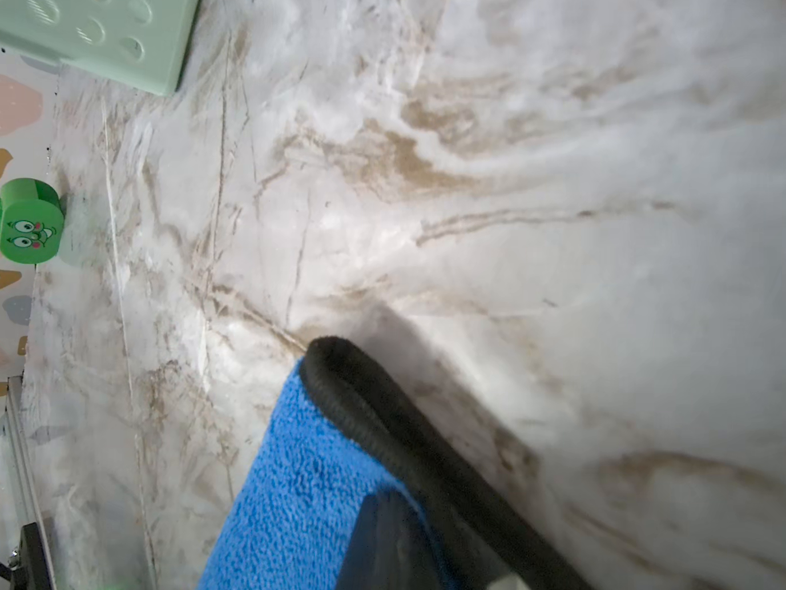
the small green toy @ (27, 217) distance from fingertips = 38.7 cm
